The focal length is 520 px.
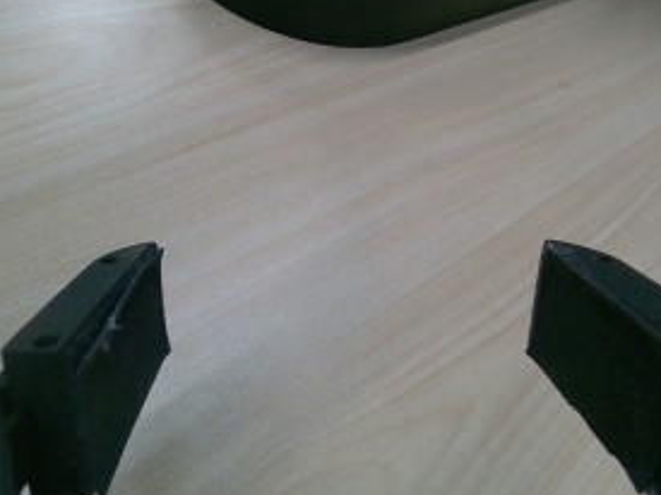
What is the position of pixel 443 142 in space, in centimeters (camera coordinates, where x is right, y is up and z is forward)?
(4.6, 4.3, 21.5)

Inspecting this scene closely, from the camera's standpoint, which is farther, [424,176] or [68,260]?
[424,176]

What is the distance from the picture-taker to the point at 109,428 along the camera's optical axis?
0.073 m

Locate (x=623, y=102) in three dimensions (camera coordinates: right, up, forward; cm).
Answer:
(14.7, 7.3, 26.8)

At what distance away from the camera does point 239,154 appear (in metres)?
0.182

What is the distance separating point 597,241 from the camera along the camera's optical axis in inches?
8.26

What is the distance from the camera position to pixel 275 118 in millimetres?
196

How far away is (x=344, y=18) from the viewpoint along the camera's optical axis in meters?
0.216

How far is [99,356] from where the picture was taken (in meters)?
0.070

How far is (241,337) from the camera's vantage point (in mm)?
149

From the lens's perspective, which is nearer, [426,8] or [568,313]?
[568,313]

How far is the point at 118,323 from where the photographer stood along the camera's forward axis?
0.247 ft

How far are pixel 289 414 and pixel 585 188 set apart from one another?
6.31 inches

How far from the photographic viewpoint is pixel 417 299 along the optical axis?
17.2 cm

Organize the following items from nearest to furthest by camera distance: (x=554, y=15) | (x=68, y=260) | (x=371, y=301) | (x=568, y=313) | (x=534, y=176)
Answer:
(x=568, y=313) < (x=68, y=260) < (x=371, y=301) < (x=534, y=176) < (x=554, y=15)

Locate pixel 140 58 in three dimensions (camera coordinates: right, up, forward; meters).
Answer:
(-0.072, 0.072, 0.193)

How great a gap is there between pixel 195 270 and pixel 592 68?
236mm

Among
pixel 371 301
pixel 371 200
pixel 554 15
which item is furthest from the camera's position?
pixel 554 15

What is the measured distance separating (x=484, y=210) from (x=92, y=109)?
0.482 ft

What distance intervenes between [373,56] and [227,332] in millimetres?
146

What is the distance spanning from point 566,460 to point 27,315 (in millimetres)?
158

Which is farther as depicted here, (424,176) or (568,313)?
(424,176)

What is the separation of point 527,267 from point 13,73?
0.638 feet
